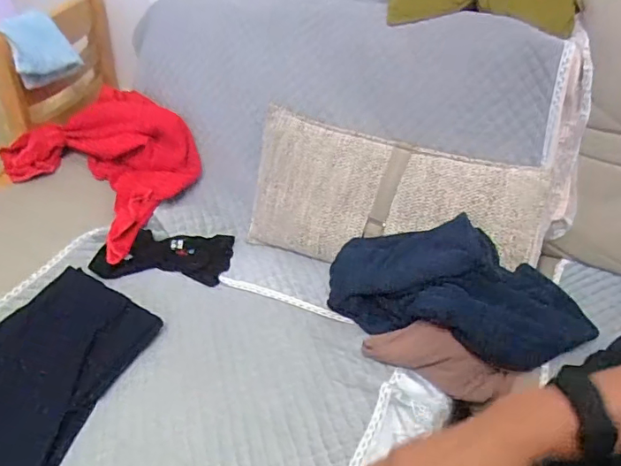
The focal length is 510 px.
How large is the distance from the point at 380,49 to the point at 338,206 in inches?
14.21

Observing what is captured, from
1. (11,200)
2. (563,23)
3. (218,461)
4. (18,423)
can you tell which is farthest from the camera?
(11,200)

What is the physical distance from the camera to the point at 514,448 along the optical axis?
36.0 centimetres

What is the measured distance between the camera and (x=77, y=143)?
1349 millimetres

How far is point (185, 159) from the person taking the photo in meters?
1.324

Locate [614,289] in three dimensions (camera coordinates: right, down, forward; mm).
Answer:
(600, 112, 960)

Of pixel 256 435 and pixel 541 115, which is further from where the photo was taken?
pixel 541 115

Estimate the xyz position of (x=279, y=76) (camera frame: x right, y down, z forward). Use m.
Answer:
(-0.072, -0.373, 1.217)

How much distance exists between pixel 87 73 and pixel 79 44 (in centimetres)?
9.8

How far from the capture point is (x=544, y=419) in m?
0.363

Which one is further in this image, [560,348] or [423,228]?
[423,228]

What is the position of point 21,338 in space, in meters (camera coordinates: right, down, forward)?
(-0.538, 0.196, 0.988)

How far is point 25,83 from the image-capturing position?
54.17 inches

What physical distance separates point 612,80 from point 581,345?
50.6 cm

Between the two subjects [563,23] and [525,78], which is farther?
[563,23]

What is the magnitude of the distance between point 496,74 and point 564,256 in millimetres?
407

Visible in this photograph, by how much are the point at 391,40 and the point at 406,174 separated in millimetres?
319

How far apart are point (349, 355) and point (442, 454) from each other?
1.757 ft

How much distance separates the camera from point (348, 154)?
3.488 feet

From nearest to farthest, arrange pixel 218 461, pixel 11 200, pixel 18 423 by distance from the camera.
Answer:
pixel 218 461
pixel 18 423
pixel 11 200

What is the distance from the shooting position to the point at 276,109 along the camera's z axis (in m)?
1.130

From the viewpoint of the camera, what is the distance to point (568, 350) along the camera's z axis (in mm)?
835

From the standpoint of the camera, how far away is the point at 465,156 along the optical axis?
3.383 feet
